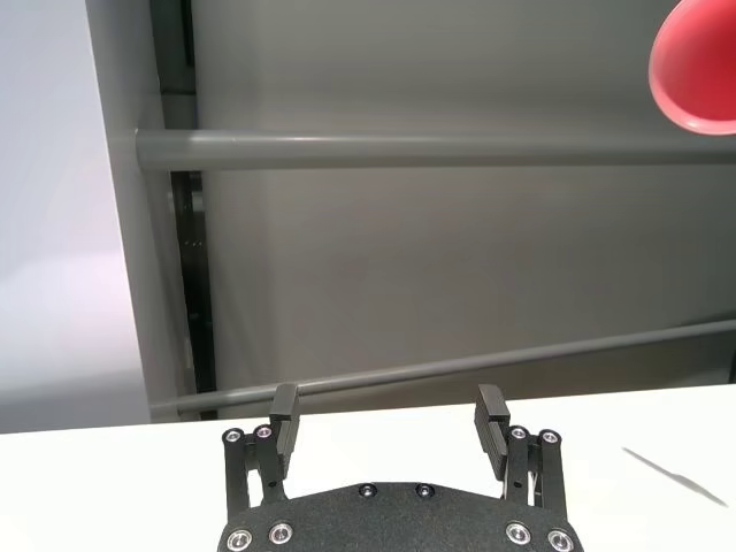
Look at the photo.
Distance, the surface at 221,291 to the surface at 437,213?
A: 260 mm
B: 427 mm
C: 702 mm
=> B
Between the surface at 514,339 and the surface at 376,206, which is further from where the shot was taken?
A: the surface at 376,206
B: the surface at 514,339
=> B
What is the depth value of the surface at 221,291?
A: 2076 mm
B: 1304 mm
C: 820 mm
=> C
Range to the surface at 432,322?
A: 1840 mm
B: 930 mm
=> B
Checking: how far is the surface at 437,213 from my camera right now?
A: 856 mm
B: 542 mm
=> A
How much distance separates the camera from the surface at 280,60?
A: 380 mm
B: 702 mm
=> B
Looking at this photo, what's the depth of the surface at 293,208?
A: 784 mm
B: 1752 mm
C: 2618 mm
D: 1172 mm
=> A
